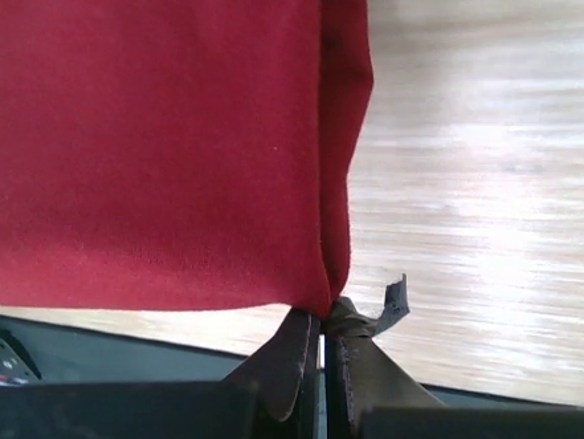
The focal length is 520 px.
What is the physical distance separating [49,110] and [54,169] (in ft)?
0.08

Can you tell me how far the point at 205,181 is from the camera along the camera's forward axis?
186 millimetres

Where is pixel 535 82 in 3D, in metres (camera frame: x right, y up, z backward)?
(0.084, 0.047, -0.174)

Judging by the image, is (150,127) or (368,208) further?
(368,208)

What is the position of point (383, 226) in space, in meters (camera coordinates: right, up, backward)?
(0.043, -0.003, -0.240)

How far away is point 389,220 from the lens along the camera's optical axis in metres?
0.24

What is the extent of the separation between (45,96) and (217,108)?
0.07 metres

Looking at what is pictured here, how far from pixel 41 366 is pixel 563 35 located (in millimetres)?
506

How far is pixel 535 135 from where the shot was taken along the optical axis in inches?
7.29

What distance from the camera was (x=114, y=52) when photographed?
0.653ft

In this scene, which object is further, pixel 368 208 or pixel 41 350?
pixel 41 350

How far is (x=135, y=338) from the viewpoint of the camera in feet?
1.32

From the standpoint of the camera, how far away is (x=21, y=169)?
214 mm

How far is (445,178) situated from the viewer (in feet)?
0.69

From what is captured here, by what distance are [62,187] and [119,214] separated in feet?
0.10

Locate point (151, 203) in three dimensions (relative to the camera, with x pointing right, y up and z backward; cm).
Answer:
(-4.9, 0.5, -18.9)

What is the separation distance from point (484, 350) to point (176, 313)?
20.1 centimetres

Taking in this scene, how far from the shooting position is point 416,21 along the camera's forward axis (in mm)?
178

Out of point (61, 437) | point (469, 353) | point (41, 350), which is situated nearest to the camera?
point (61, 437)

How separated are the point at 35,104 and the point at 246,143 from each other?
94mm

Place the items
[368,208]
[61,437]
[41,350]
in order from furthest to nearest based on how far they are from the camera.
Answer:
[41,350]
[368,208]
[61,437]

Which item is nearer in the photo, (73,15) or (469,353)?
(73,15)

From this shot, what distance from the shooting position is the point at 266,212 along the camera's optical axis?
173 mm
